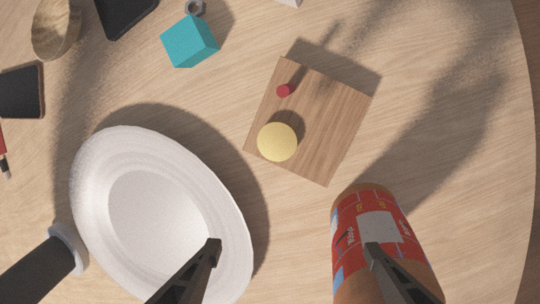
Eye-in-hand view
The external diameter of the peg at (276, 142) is 29 millimeters.
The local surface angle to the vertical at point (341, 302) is 1°.
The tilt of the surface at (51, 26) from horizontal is 48°.
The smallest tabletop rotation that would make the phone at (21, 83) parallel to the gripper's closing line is 1°.
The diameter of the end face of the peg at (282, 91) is 7 millimeters.
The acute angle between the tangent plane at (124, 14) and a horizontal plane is 0°.
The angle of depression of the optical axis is 71°.
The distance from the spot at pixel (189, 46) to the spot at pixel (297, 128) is 102 millimeters.
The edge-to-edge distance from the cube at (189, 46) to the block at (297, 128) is 52 millimeters.
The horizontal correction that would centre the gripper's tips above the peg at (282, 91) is 73 millimeters.
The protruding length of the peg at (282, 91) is 45 millimeters.
